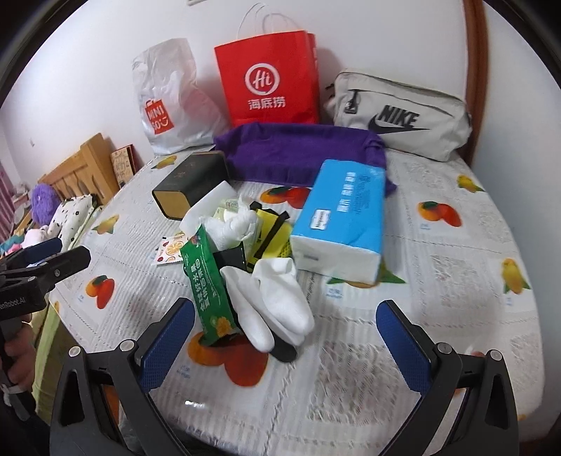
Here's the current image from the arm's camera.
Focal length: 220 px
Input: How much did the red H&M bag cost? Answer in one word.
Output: Unknown
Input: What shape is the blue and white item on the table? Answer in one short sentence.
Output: It is a rectangular box shape.
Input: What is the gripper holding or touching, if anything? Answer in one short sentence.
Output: The gripper in the foreground isn't holding anything.
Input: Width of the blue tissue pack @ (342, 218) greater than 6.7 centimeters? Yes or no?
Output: yes
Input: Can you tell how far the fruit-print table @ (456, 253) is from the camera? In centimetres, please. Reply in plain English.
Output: The camera sees the fruit-print table @ (456, 253) at a depth of 22.3 centimeters.
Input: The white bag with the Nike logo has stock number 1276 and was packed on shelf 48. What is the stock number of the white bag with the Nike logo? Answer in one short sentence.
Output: Its stock number is 1276.
